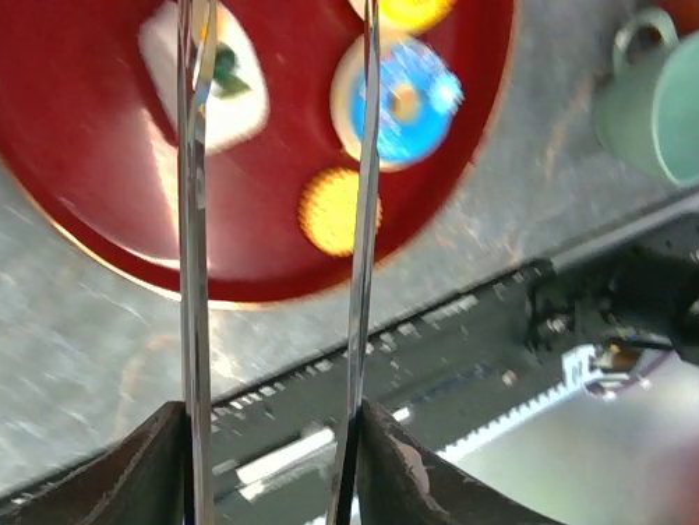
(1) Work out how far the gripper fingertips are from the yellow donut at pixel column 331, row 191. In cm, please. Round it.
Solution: Roughly 22 cm.
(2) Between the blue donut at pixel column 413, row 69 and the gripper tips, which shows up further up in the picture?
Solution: The blue donut at pixel column 413, row 69.
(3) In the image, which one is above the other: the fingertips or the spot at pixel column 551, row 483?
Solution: The fingertips.
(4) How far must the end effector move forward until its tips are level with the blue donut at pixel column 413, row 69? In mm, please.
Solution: Roughly 227 mm.
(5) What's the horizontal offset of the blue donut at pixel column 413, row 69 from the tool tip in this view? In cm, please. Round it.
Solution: Right by 7 cm.
